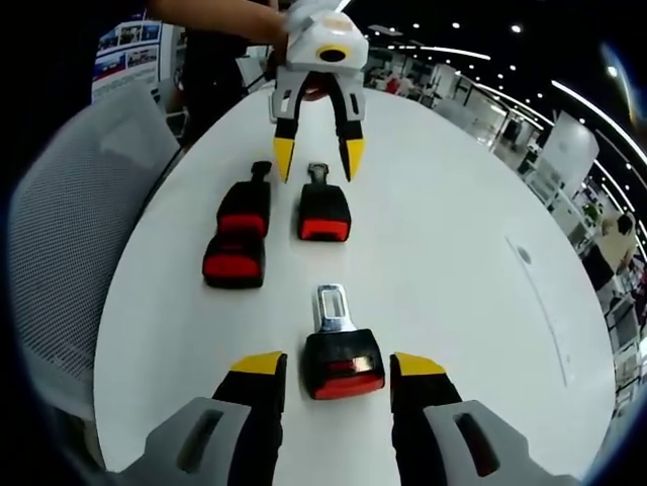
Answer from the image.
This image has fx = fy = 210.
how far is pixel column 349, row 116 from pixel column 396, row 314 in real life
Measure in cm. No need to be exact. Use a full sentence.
The distance from pixel column 396, row 314 to pixel column 349, row 116 is 21 cm.
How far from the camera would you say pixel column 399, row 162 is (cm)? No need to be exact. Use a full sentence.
In camera coordinates, pixel column 399, row 162 has a depth of 38 cm.
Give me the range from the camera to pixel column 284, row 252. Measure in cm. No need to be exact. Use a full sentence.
The depth of pixel column 284, row 252 is 20 cm.
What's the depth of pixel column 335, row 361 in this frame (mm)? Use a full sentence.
The camera is separated from pixel column 335, row 361 by 123 mm.
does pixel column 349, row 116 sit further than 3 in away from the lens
yes
